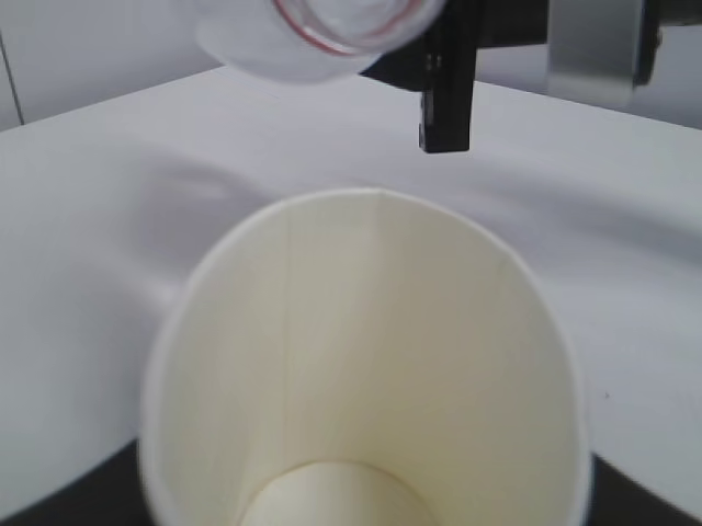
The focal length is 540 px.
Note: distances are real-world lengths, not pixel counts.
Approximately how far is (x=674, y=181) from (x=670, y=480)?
298mm

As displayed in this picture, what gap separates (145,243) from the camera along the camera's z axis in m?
0.282

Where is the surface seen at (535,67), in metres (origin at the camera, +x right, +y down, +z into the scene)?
(0.212, -0.204, 0.623)

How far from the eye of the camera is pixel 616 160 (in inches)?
17.47

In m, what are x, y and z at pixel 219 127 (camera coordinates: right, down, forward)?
(-0.105, -0.094, 0.433)

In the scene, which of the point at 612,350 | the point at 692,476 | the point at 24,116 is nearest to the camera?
the point at 692,476

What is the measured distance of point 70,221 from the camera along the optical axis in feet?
0.963

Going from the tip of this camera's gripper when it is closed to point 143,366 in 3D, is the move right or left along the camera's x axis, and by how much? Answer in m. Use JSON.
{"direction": "left", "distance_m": 0.082}

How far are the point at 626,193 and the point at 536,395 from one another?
345mm

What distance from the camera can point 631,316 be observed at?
0.261 meters

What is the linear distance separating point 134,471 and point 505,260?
7.4 cm

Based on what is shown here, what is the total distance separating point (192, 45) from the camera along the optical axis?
56.3 centimetres

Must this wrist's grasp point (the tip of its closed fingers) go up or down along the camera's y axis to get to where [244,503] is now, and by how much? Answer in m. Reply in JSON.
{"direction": "down", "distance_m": 0.036}

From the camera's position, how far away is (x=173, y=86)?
515 millimetres

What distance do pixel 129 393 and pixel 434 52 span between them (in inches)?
6.96

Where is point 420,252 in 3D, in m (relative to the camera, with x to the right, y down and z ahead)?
(0.015, 0.002, 0.119)

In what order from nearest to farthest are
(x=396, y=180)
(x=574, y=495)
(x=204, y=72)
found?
(x=574, y=495) < (x=396, y=180) < (x=204, y=72)

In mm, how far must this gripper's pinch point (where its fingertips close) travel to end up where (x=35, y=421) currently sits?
128

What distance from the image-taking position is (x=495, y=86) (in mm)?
620

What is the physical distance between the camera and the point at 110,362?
20.9 cm

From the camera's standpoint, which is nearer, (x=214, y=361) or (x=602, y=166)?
(x=214, y=361)

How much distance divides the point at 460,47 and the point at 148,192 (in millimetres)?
207

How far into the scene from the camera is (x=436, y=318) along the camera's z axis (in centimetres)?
12.3

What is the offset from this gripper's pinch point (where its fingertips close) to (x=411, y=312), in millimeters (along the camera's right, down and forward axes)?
(12, -16, 6)

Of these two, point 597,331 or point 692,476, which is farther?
point 597,331

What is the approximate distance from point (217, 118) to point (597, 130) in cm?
34.6

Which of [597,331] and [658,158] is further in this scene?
[658,158]
